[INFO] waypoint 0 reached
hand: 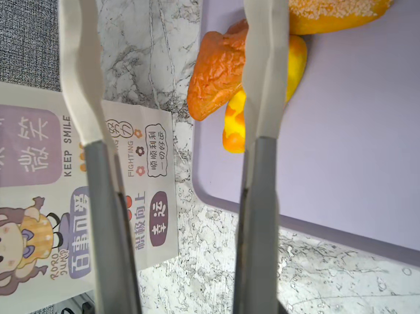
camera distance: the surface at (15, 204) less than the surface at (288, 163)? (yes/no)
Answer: yes
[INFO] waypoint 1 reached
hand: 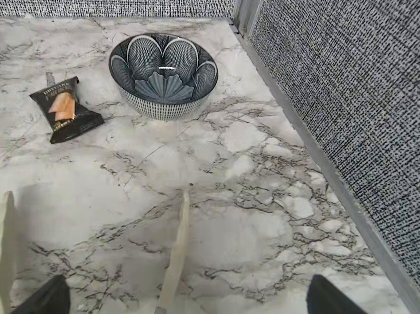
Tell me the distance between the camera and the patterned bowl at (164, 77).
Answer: 30.1 centimeters
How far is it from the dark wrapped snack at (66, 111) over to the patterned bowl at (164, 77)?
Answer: 12.2 centimeters
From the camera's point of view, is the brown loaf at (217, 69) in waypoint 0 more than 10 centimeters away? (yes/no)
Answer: yes
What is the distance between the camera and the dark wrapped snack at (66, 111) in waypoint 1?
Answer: 23.2 centimeters
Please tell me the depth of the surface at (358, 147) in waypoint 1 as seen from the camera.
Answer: 33.1 centimeters
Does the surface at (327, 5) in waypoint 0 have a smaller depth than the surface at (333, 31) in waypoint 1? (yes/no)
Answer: yes
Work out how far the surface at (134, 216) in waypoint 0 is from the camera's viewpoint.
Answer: 31.2 centimeters
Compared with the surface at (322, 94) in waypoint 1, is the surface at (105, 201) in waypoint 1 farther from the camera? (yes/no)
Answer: no
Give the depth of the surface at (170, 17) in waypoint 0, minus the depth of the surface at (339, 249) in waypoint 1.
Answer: 14.5 centimeters
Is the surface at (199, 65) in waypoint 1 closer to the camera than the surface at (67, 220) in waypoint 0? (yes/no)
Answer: no
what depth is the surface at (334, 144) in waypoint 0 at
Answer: 24.0 centimeters
